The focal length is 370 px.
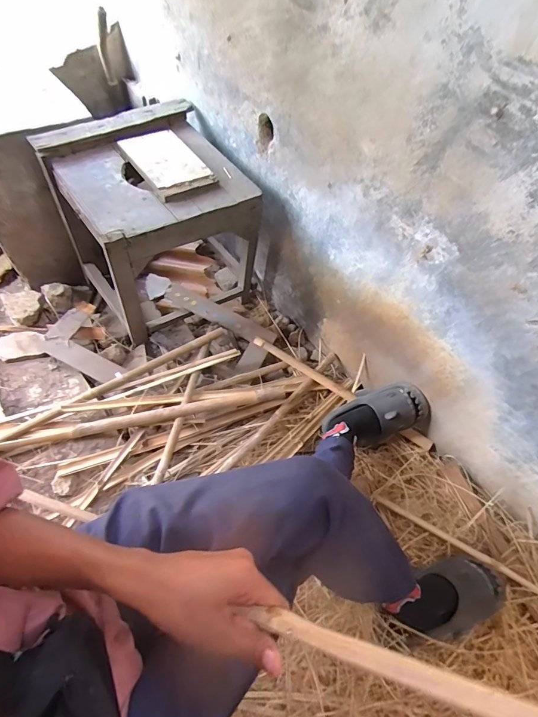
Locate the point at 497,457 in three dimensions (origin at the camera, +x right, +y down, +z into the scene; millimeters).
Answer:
(537, 232, 868)

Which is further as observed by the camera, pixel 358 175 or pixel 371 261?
pixel 371 261

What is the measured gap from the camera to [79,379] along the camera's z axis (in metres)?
1.076

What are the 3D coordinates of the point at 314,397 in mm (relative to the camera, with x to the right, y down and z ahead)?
(138, 116, 1122)

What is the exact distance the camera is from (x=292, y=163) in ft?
3.042

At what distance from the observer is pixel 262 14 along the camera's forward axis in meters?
0.780

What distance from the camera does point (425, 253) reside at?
2.474 feet

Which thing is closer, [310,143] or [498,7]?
[498,7]

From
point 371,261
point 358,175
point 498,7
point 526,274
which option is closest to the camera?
point 498,7

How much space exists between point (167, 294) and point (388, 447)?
83.6cm

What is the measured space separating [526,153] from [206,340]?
2.745 feet

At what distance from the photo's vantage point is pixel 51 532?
379 mm

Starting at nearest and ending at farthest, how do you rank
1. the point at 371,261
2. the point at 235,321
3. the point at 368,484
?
the point at 371,261 → the point at 368,484 → the point at 235,321

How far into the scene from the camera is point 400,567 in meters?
0.683

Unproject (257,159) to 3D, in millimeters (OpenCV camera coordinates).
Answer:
(-29, -530, 1002)

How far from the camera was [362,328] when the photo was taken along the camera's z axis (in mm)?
1029

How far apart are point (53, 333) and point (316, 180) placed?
0.847 metres

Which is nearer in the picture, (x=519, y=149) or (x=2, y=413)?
(x=519, y=149)

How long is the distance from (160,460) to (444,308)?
2.539 feet

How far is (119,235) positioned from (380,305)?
0.633 metres

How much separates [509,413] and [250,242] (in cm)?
78.5

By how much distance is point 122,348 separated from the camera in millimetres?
1154

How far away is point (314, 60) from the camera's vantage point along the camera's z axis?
0.751 metres
